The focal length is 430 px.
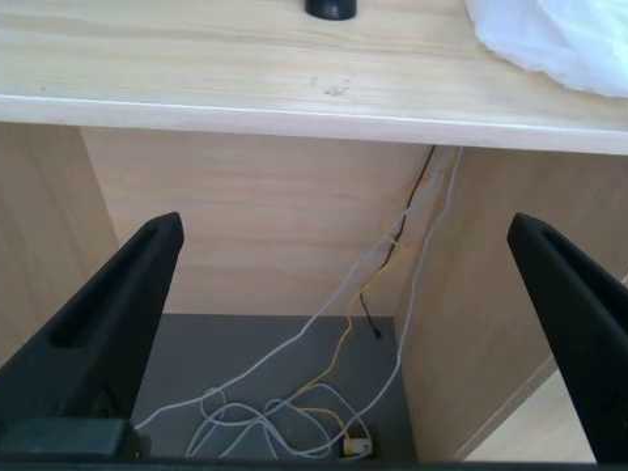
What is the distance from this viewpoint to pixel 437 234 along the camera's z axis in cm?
98.7

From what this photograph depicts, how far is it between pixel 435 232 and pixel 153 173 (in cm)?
63.9

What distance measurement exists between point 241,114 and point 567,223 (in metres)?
0.483

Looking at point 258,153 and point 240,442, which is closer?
point 258,153

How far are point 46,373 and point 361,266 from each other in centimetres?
110.3

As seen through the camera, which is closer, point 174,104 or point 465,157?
point 174,104

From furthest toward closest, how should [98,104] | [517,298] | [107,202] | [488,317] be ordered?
[107,202] → [488,317] → [517,298] → [98,104]

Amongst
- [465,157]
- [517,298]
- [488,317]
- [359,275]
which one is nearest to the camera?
[517,298]

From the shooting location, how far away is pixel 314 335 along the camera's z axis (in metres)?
1.270

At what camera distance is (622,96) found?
0.323m

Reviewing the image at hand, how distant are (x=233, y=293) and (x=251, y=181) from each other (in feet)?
1.338

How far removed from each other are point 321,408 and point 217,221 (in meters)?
0.556

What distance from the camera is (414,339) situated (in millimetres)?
1127

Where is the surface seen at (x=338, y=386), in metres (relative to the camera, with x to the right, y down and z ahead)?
(0.066, 0.411, 1.177)

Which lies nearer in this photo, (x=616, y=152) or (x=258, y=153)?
(x=616, y=152)

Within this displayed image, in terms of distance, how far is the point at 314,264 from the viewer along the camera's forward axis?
1160mm

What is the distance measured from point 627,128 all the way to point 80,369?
0.354 m

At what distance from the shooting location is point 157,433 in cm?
108.0

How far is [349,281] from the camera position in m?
1.213

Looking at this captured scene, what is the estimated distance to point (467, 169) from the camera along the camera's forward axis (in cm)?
84.8

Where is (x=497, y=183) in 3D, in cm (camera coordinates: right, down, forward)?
(31.4, -8.8, 74.3)

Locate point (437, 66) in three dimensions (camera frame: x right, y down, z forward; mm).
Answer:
(101, -138, 356)

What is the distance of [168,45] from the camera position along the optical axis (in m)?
0.330
